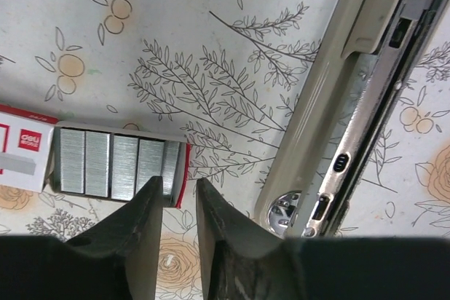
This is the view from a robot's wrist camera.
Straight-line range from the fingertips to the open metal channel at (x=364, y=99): 0.087 m.
